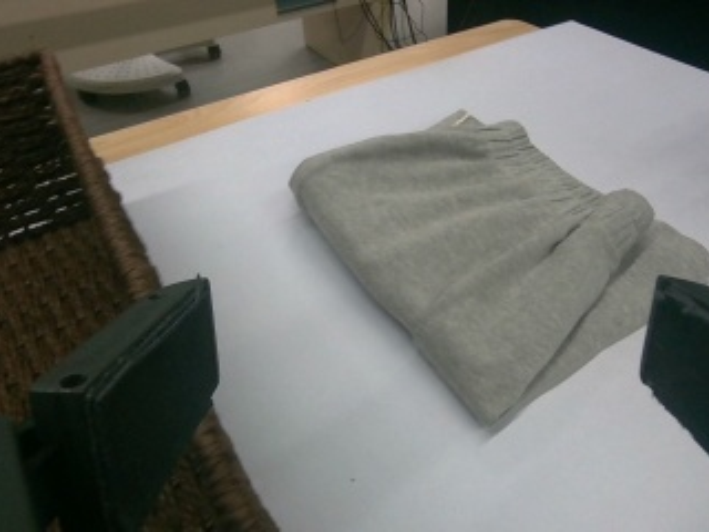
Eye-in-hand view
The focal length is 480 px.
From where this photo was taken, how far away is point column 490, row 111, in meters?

Somewhere near 0.467 m.

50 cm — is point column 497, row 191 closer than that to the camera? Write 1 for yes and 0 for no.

1

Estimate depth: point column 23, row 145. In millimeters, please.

That's 326 mm.

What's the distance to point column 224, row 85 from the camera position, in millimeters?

Its depth is about 1923 mm.

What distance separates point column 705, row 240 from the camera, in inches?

It's 12.8 in away.

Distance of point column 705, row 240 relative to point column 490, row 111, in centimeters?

approx 22.7 cm

